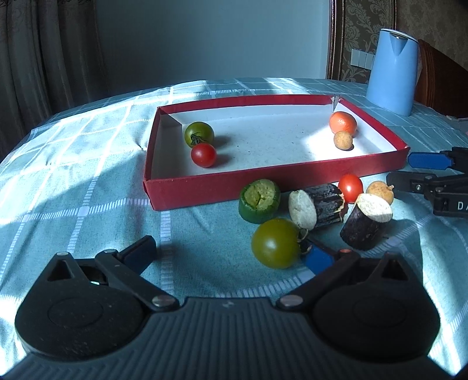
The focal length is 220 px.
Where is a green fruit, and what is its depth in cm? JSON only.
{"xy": [259, 199], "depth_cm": 16.1}
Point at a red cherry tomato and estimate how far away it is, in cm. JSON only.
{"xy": [204, 153], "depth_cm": 21.7}
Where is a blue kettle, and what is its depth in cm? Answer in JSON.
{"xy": [392, 81], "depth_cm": 39.8}
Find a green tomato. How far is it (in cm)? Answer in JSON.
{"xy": [275, 244], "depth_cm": 12.6}
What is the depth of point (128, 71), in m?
1.009
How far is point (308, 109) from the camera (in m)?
0.349
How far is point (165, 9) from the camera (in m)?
0.804
